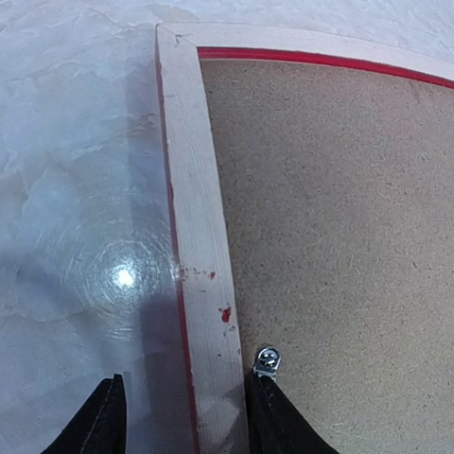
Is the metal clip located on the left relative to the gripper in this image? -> No.
